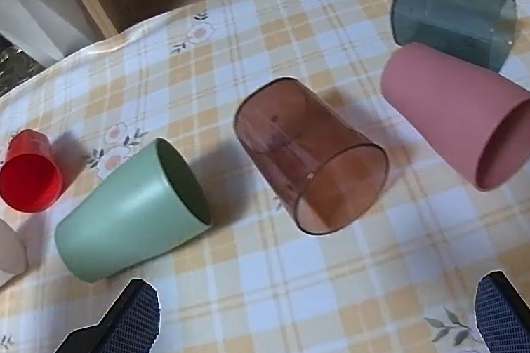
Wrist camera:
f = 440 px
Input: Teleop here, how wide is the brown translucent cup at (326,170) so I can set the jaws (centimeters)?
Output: about 6 centimeters
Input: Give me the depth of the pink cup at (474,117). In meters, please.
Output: about 0.24 meters
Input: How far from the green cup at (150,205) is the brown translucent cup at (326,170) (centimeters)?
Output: about 11 centimeters
